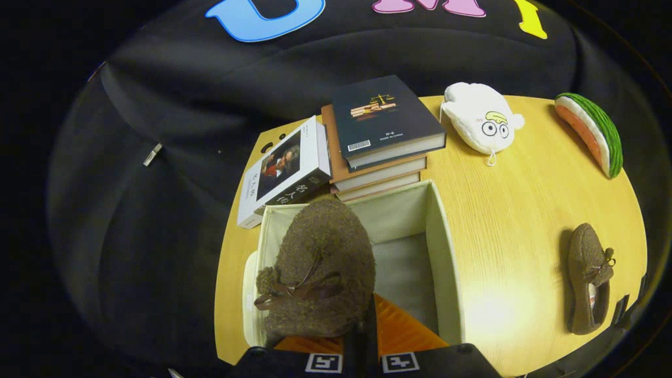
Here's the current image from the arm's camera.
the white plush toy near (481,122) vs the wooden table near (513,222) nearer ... The wooden table
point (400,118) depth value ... 34 cm
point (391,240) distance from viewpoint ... 33 cm
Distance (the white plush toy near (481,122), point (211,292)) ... 102 cm
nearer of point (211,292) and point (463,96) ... Point (463,96)
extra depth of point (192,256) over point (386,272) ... 35 cm
